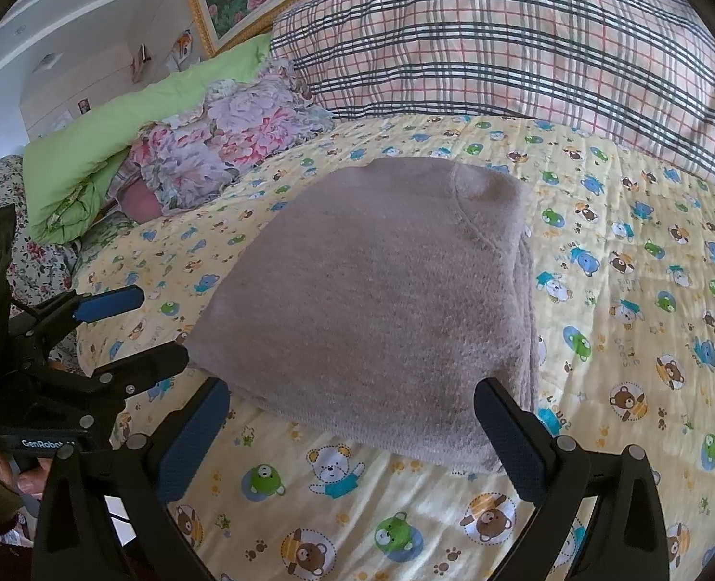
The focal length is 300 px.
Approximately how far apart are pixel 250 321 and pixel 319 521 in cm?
13.1

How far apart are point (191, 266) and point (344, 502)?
0.35 m

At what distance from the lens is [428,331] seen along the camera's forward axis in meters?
0.16

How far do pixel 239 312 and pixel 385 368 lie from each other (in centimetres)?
10.7

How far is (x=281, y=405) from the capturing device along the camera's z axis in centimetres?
15.4

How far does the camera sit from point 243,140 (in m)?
0.53

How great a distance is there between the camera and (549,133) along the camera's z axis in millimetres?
322

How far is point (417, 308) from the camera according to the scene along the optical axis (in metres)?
0.17

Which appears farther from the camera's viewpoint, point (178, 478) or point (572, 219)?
point (572, 219)

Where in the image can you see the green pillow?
(113, 140)

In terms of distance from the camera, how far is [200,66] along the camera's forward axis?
478 mm

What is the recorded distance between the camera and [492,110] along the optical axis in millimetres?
401

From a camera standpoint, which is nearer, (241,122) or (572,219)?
(572,219)

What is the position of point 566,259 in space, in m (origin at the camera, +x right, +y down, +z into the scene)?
(0.188, -0.029, 0.218)

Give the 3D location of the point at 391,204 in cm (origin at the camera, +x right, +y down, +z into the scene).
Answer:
(2.7, -7.0, 23.4)

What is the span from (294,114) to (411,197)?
492 mm

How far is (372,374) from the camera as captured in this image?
149 mm

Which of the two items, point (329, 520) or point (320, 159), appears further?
point (320, 159)
